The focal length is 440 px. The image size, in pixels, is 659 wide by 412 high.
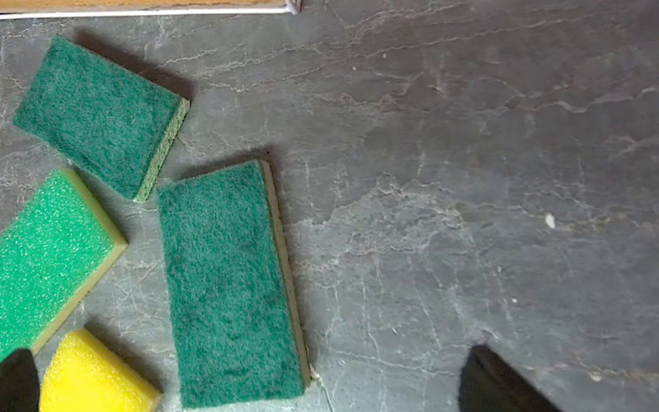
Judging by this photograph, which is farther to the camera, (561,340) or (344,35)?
(344,35)

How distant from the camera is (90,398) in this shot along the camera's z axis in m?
0.26

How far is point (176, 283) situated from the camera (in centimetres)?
25.2

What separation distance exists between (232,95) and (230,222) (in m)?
0.08

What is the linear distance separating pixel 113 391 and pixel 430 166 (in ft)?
0.70

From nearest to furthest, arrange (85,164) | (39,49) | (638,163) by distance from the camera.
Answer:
(638,163) < (85,164) < (39,49)

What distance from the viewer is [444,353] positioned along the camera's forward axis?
0.25 meters

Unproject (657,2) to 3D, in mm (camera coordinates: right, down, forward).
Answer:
(159, -97, 242)

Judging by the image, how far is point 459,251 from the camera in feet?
0.82

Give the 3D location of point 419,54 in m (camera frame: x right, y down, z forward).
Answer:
(0.049, -0.082, 0.257)

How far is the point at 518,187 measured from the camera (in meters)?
0.25

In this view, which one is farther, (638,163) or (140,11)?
(140,11)

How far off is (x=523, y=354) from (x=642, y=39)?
15.5 cm

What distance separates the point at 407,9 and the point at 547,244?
0.14m

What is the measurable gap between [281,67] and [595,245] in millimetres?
181

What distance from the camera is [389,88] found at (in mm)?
259

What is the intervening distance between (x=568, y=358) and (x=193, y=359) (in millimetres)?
181

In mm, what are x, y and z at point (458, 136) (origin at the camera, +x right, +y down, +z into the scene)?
(67, -37, 253)

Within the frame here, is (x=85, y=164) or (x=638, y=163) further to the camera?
(x=85, y=164)

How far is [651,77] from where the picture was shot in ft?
0.79

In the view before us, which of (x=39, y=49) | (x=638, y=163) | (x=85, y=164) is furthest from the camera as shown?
(x=39, y=49)

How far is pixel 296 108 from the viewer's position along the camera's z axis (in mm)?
266

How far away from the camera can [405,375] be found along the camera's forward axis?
0.827ft
